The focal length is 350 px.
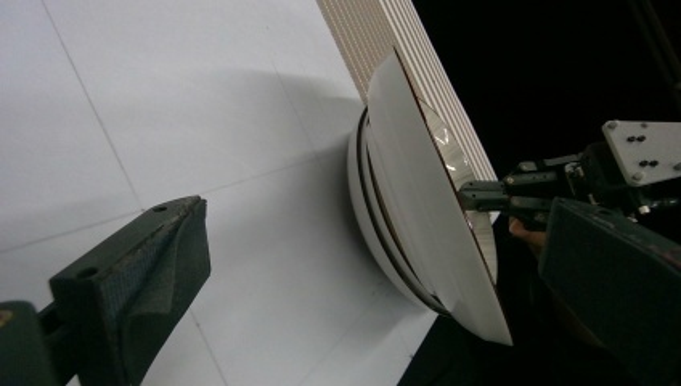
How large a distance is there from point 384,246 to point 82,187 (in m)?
0.147

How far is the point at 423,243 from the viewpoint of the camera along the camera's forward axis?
157mm

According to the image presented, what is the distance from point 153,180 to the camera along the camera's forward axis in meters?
0.149

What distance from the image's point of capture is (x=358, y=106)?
30.7 centimetres

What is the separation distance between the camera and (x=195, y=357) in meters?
0.136

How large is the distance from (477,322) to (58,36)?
217mm

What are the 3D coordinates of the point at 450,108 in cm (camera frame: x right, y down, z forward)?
(15.7, -12.1, 49.8)

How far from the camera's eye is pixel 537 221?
0.281 meters

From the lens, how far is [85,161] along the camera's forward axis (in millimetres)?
132

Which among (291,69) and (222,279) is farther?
(291,69)

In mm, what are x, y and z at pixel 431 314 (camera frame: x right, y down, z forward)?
(72, 96, 277)

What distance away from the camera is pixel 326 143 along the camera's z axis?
0.827ft

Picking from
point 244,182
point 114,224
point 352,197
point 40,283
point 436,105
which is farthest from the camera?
point 436,105

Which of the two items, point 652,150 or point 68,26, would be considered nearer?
point 68,26

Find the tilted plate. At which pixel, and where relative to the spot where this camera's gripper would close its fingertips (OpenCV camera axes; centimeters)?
[418, 193], offset (2.4, -0.7, 3.9)

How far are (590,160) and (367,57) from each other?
21.8 centimetres

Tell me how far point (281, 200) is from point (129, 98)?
0.291ft

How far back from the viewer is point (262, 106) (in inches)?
8.46
